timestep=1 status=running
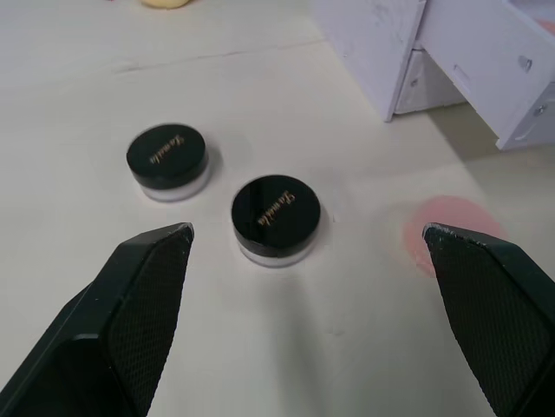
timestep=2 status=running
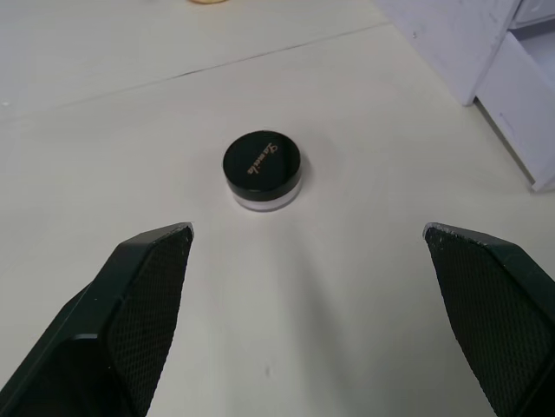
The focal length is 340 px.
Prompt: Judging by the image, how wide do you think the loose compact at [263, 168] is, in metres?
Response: Roughly 0.055 metres

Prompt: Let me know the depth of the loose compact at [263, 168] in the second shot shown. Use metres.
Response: Roughly 0.237 metres

